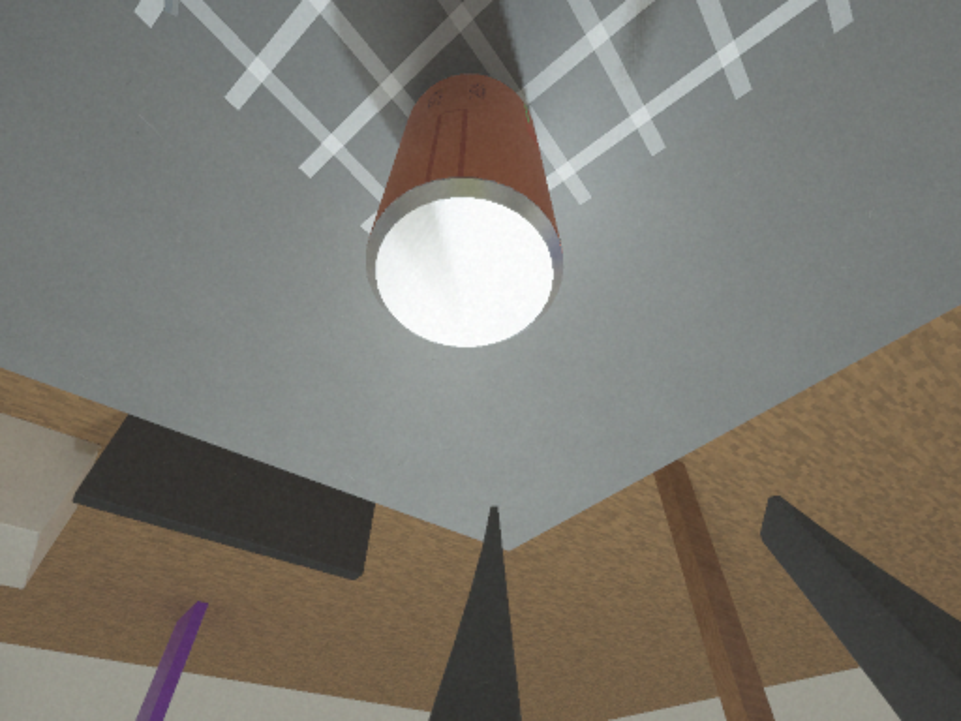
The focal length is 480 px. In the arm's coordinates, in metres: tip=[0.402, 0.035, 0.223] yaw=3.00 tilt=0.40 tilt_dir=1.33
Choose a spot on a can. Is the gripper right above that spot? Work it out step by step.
Can: at (466, 218)
Where the gripper would land: (559, 218)
Gap right in the picture ≈ -0.050 m
Gap up in the picture ≈ 0.065 m
Picture right, in the arm's axes = (cos(yaw), sin(yaw)) = (cos(3.00), sin(3.00)) = (-0.990, 0.141)
Picture up, in the arm's axes = (-sin(yaw), cos(yaw)) = (-0.141, -0.990)
Move = gap right × picture right + gap up × picture up = -0.050 × (-0.990, 0.141) + 0.065 × (-0.141, -0.990) = (0.040, -0.071) m
New position = tip + move = (0.402, 0.035) + (0.040, -0.071) = (0.442, -0.036) m
Length of the move = √(0.040² + (-0.071)²) = 0.081 m
Lined up (within 0.02 m)? 0.081 ≥ 0.02, so no
